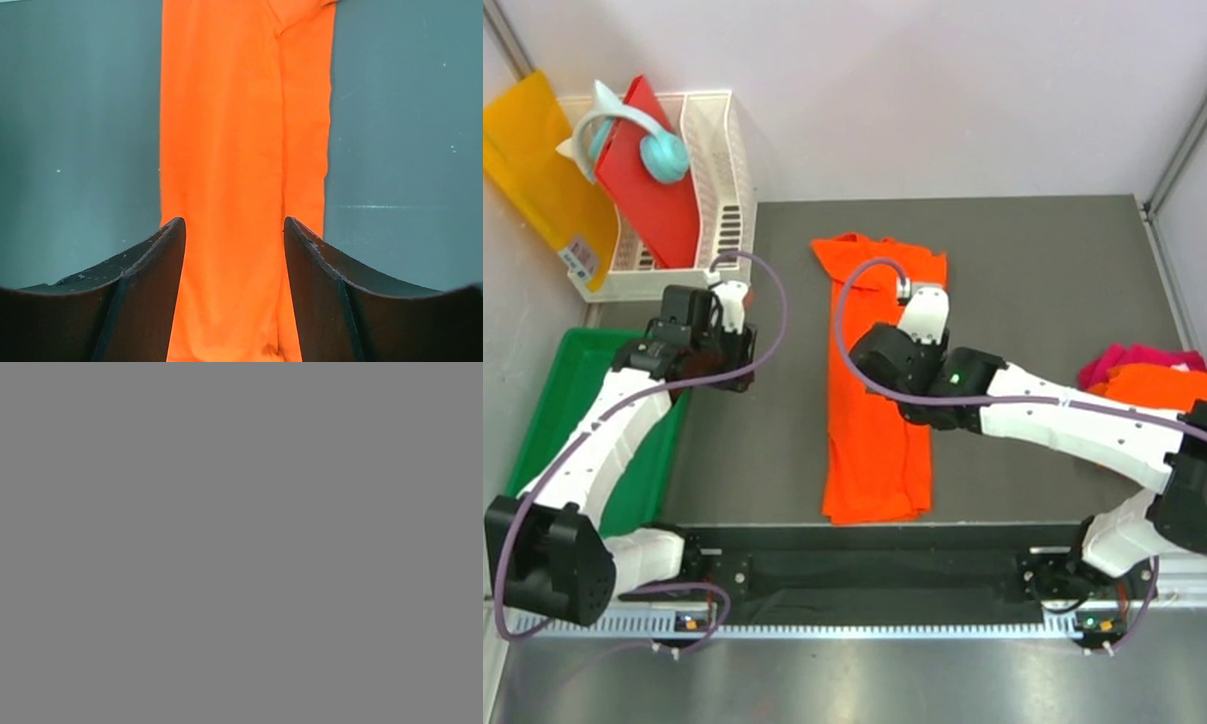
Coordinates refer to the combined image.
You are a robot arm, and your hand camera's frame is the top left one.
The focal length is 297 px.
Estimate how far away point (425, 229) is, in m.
0.29
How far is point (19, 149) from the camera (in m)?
0.37
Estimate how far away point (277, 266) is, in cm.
29.9
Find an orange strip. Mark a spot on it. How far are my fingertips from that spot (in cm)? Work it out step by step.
Where the fingertips would meet: pixel (234, 223), depth: about 14.9 cm
Orange strip: pixel (227, 135), depth: about 31.8 cm
Forward = object depth - fingertip depth = 31.8 - 14.9 = 16.9 cm
Right of the fingertips: about -1.1 cm
Down from the fingertips: about -7.1 cm
Distance = sqrt(forward^2 + right^2 + down^2) = sqrt(16.9^2 + (-1.1)^2 + (-7.1)^2) = 18.4 cm
